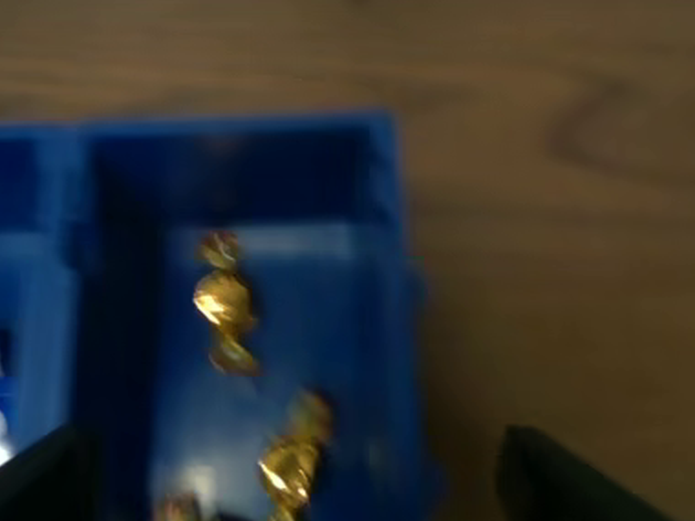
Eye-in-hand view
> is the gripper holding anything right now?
no, nothing that i can see
> Please compare the surface at x=626, y=419 and the surface at x=648, y=61 and say which is nearer to the camera.
The surface at x=626, y=419
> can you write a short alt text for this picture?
a blurry view from above of shiny gold-wrapped pieces in a blue bin on a wooden surface.
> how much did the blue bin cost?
can't tell from the photo
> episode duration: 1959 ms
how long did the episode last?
1959 ms
